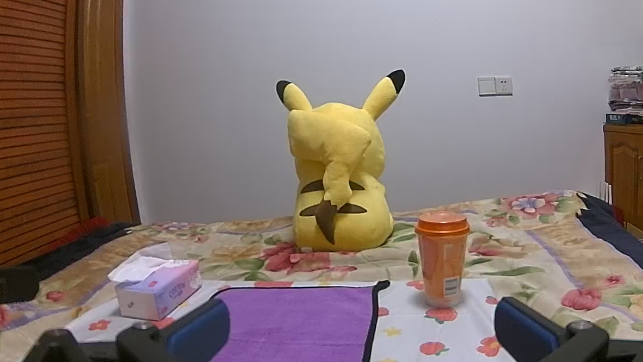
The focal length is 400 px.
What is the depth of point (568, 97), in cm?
167.5
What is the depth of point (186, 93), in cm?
177.8
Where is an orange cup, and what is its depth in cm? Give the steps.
Position in the image: (442, 231)
Opposite edges: (420, 262), (464, 256)
Span in the image = sqrt((464 - 420)**2 + (262 - 256)**2) = 44 px
Physical span ~ 5.9 cm
Depth = focal length * physical span / span in the image = 400 * 5.9 / 44 = 53.6 cm
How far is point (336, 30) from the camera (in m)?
1.708
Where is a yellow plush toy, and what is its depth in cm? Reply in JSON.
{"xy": [336, 143], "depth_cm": 79.7}
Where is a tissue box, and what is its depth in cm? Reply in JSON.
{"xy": [152, 298], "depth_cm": 49.9}
